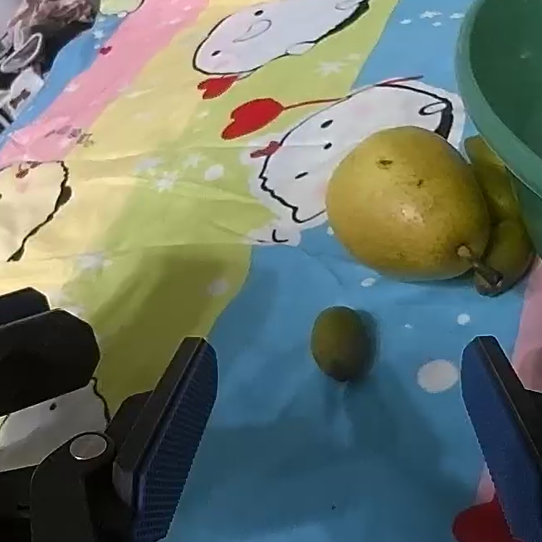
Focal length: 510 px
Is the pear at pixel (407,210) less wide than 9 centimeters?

Yes.

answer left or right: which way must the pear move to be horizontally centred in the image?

left

